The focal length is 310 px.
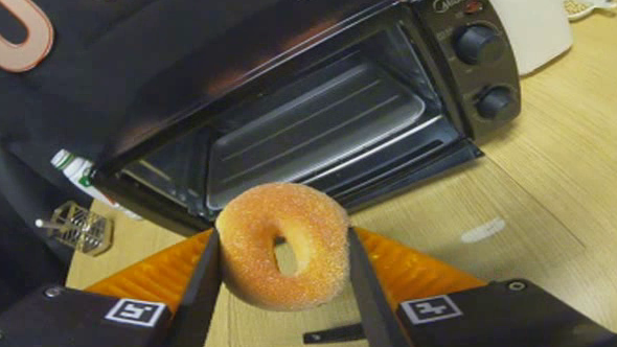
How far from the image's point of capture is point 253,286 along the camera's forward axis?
0.442ft

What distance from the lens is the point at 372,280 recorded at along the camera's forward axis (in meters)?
0.112

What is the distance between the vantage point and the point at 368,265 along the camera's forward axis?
0.123m

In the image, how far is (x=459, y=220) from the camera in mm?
205

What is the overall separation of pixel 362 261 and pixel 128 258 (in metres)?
0.392

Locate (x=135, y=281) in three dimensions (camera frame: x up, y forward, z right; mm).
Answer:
(-48, 97, -64)

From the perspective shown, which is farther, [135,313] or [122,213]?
[122,213]

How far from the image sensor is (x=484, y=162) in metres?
0.220

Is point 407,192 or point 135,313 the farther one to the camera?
point 407,192

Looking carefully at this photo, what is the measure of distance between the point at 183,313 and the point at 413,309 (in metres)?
0.078

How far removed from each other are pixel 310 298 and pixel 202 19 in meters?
0.628

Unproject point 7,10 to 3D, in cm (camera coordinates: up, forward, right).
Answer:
(36.4, 34.7, -75.5)

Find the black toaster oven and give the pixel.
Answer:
(318, 93)

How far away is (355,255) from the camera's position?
136 mm

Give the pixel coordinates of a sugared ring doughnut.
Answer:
(281, 245)

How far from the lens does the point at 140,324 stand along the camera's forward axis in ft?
0.222

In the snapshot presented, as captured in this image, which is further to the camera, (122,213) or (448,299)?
(122,213)

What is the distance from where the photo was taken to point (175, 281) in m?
0.105

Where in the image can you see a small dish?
[584,0]

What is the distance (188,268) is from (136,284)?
0.090ft
